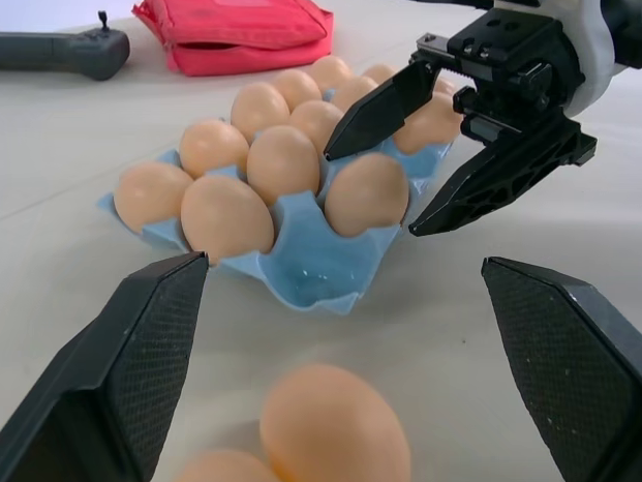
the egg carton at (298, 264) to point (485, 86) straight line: 12.1cm.
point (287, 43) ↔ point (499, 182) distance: 36.1cm.
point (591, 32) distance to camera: 16.4cm.
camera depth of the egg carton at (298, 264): 18.7cm.
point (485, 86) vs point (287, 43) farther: Point (287, 43).
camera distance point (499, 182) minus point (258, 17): -28.8cm.
